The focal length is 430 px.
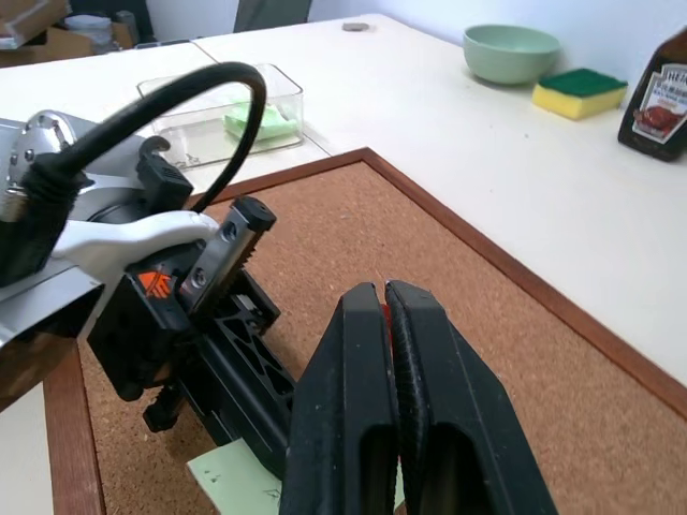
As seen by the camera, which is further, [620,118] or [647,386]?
[620,118]

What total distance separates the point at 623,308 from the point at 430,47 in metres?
0.58

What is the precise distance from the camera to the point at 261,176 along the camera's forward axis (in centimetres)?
36.7

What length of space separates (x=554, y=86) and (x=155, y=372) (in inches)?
21.81

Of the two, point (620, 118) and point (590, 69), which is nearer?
point (620, 118)

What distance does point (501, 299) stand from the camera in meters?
0.27

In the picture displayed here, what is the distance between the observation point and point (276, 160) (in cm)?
41.3

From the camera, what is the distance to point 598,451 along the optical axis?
0.20 meters

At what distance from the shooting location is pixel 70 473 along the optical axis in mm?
183

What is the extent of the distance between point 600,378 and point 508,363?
4.9cm

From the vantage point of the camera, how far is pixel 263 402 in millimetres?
137

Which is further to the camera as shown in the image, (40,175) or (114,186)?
(114,186)

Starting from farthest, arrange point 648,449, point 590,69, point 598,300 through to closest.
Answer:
point 590,69, point 598,300, point 648,449

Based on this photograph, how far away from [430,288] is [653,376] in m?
0.13

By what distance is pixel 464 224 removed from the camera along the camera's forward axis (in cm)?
32.1

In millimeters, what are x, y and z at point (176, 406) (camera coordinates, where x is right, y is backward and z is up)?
(-65, -170, -60)

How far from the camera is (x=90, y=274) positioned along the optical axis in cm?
12.9

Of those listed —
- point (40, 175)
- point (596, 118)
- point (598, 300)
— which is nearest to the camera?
point (40, 175)

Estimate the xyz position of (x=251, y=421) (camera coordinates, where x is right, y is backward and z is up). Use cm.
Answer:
(-2.8, -13.6, -5.3)

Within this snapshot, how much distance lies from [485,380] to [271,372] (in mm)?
99

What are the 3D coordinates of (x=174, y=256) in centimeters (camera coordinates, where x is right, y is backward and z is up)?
(-5.7, -14.8, 0.1)

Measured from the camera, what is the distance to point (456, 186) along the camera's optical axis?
38.2 cm

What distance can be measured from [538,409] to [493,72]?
0.49 metres
